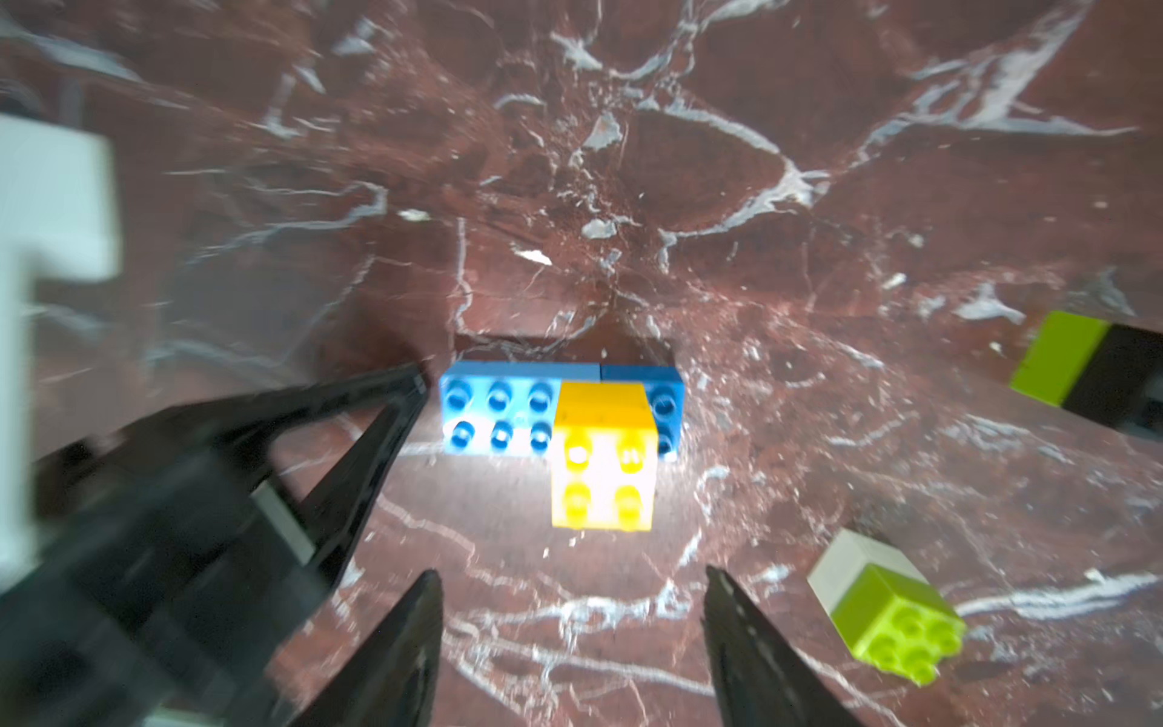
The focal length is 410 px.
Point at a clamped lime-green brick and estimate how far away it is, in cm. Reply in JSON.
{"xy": [894, 619], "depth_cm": 16.2}
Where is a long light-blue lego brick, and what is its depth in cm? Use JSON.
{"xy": [498, 400], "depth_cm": 16.1}
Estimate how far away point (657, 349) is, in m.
0.174
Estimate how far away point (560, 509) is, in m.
0.129
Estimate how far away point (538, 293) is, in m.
0.169
